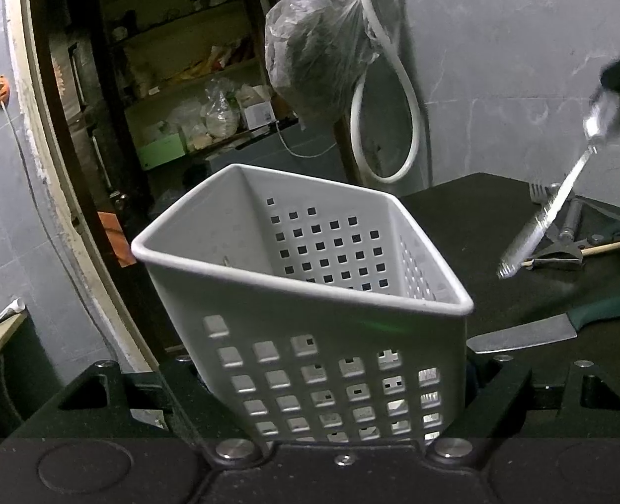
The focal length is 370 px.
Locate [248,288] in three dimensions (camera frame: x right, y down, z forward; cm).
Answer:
(-1.5, 0.9, 9.1)

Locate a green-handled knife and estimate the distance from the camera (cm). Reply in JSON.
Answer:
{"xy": [565, 322], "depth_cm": 23.8}

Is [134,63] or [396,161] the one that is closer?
[396,161]

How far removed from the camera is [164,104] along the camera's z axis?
71.34 inches

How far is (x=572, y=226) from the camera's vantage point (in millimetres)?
337

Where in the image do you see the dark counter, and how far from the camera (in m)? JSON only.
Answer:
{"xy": [490, 217], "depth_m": 0.453}

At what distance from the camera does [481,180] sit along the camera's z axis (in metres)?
0.60

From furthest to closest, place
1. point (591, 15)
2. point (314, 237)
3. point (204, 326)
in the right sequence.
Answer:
point (591, 15) > point (314, 237) > point (204, 326)

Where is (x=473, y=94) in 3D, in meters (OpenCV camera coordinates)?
(0.290, -0.286, 0.582)

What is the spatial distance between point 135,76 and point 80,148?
603 mm

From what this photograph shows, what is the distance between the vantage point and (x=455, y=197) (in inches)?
21.94

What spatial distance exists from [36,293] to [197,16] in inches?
65.82

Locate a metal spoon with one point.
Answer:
(555, 203)

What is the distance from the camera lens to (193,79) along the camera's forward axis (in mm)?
1778

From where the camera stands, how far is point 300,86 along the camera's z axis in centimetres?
65.8

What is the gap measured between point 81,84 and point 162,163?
0.64m

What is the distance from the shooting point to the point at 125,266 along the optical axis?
156.6 centimetres

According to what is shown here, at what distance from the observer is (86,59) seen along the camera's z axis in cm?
123.3

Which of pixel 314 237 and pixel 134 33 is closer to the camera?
pixel 314 237

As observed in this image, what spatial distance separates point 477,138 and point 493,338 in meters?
0.49

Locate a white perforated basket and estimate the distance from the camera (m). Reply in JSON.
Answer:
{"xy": [321, 307], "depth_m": 0.091}
